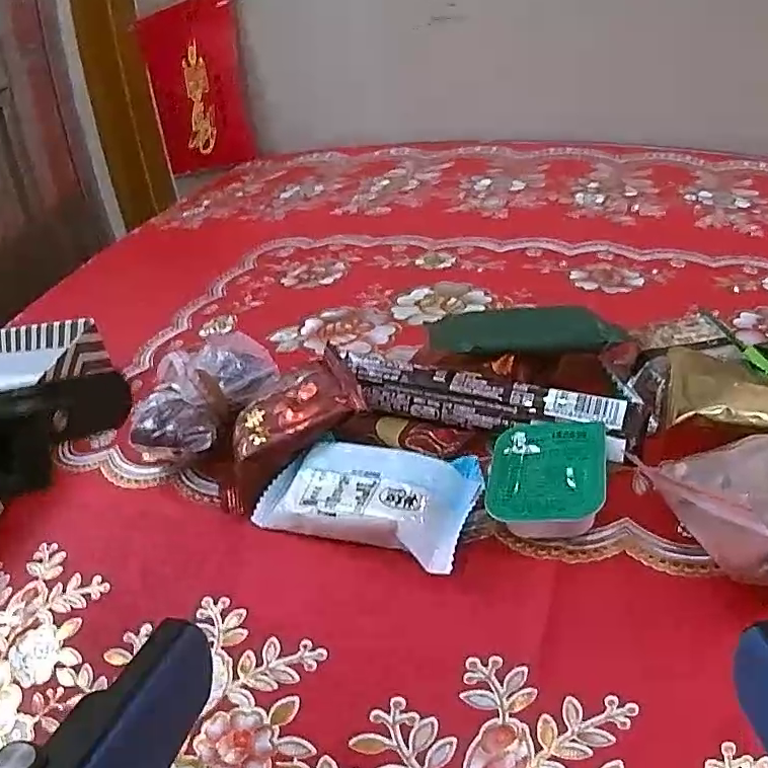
In the wrist camera image, does the green-lidded cup need to be moved right or left to be at the white-blue packet?
=> Left.
If the fingers spread to 2 cm, is the white-blue packet narrow enough for them?
=> No.
I'm curious, is the green-lidded cup wider than 3 cm?
=> Yes.
